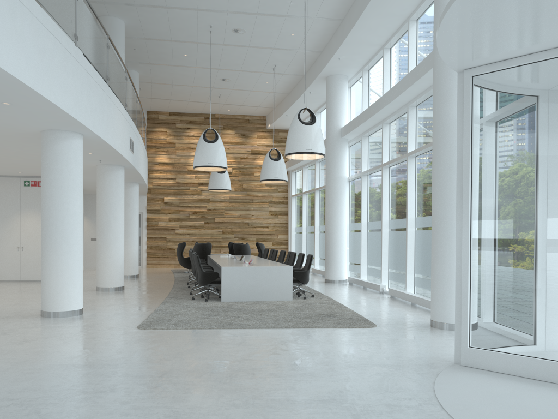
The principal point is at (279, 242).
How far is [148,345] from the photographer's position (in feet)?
19.8

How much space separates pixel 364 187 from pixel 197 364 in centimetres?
957

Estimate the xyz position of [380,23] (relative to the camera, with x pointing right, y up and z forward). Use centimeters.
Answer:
(228, 491, 1084)

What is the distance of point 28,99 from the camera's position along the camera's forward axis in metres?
6.18

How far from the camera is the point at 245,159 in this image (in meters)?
21.3

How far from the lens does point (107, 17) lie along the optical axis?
38.5 feet

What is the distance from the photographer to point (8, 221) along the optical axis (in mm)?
14086

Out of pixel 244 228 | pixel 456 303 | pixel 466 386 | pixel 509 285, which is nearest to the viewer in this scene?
pixel 466 386

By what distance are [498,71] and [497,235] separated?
1651 millimetres

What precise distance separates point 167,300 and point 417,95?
670 cm

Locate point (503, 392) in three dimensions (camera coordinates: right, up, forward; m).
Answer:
(1.96, -1.31, 4.23)

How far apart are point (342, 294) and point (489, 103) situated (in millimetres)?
7041

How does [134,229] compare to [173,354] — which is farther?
[134,229]

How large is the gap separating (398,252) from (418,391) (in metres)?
7.45

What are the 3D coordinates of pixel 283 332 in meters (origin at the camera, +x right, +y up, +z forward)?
(0.06, -1.27, 6.87)

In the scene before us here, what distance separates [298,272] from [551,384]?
20.9ft

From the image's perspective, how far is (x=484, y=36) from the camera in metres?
4.25

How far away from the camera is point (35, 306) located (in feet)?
30.2

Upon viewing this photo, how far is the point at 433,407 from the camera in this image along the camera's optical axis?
386cm

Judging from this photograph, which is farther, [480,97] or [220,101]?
[220,101]

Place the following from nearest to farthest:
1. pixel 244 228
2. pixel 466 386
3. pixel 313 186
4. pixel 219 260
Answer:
pixel 466 386 → pixel 219 260 → pixel 313 186 → pixel 244 228

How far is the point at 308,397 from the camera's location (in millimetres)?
4074

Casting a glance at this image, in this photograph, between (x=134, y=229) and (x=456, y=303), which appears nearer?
(x=456, y=303)
